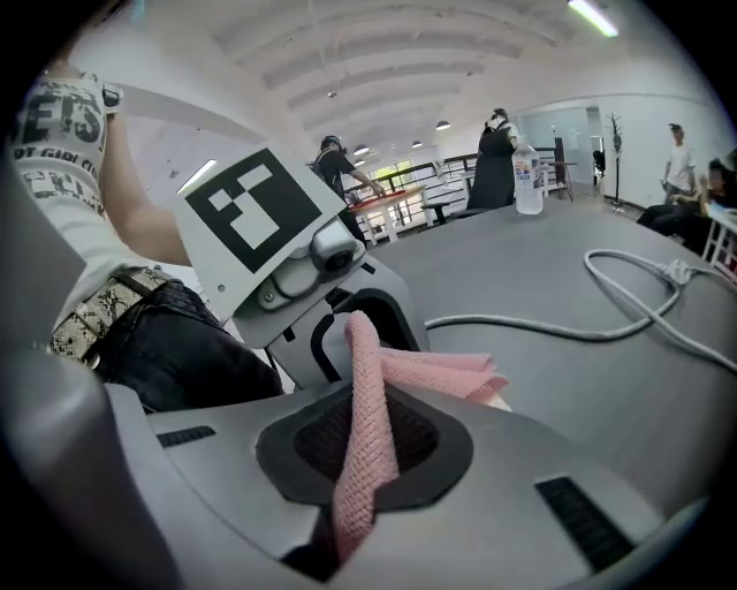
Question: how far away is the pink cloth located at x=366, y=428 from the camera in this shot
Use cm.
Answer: About 6.6 centimeters.

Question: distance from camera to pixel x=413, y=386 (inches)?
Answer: About 3.8 inches.

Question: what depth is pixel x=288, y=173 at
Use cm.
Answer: About 8.0 centimeters.

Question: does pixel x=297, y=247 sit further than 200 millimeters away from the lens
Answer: No.

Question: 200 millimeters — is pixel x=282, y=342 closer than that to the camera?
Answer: Yes.

